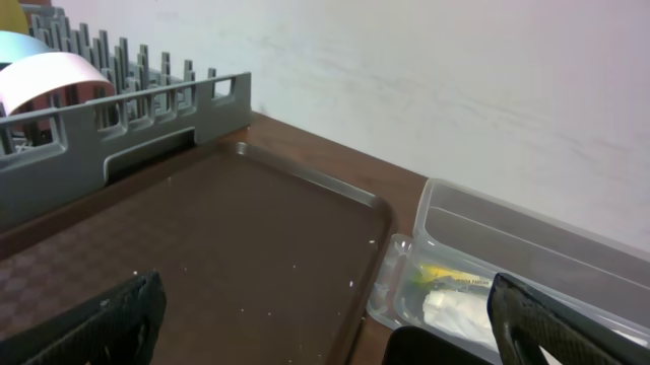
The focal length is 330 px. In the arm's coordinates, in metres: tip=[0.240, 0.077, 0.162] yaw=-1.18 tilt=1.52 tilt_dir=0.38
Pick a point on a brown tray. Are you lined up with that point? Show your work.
Brown tray: at (260, 236)
Spot straight below the gripper: below the image
Error right in the image ~ -0.042 m
Error up in the image ~ 0.226 m
Image right, in the arm's axes = (cos(yaw), sin(yaw)) = (cos(-1.18), sin(-1.18)) = (0.381, -0.925)
Image up, in the arm's axes = (-sin(yaw), cos(yaw)) = (0.925, 0.381)
Move = error right * image right + error up * image up = -0.042 * (0.381, -0.925) + 0.226 * (0.925, 0.381) = (0.193, 0.125) m
Target = tip + move = (0.240, 0.077) + (0.193, 0.125) = (0.433, 0.202) m
Distance to move = sqrt(0.193**2 + 0.125**2) = 0.230 m
Lined up (within 0.02 m)? 0.230 >= 0.02, so no
